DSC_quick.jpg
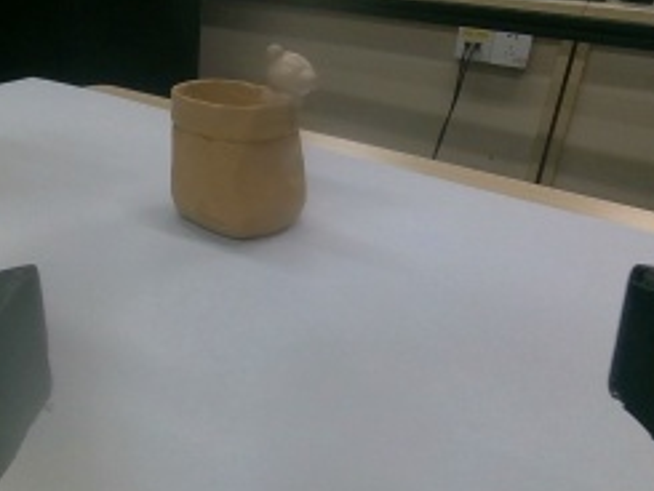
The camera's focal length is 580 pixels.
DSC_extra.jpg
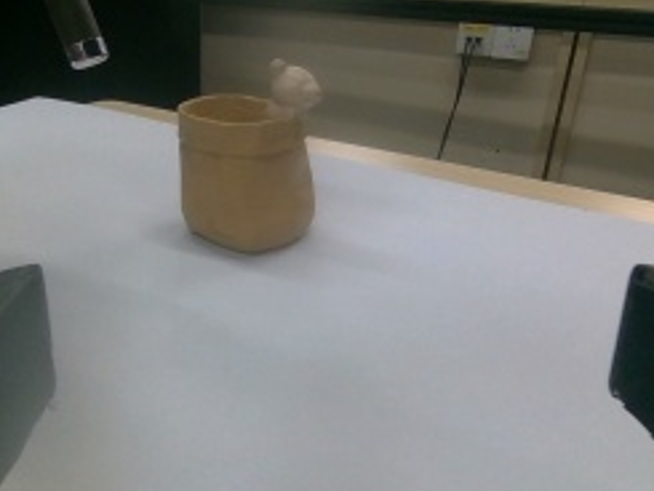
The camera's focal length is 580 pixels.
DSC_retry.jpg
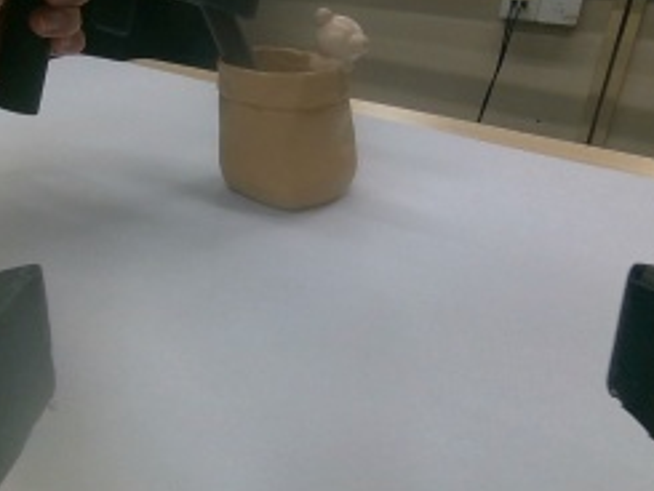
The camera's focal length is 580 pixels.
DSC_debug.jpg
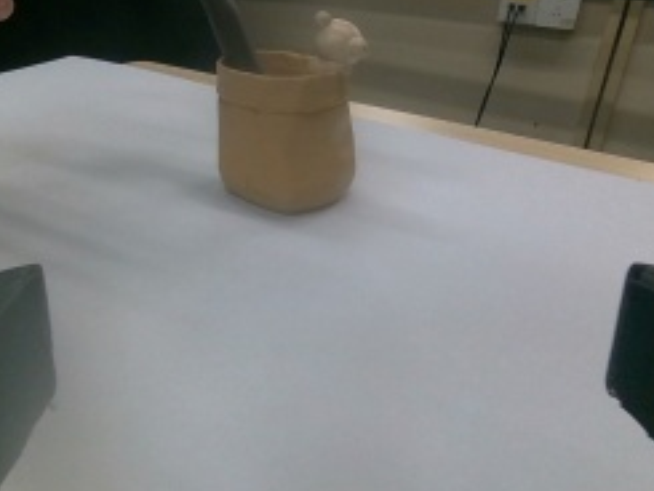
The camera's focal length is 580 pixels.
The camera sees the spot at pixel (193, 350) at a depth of 230 millimeters.
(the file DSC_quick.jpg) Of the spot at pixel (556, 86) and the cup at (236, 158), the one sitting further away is the spot at pixel (556, 86).
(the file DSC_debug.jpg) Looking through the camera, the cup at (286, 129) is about 313 millimeters away.
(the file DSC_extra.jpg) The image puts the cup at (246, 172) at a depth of 320 millimeters.
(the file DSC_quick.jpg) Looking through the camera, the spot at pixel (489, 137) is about 1505 millimeters away.
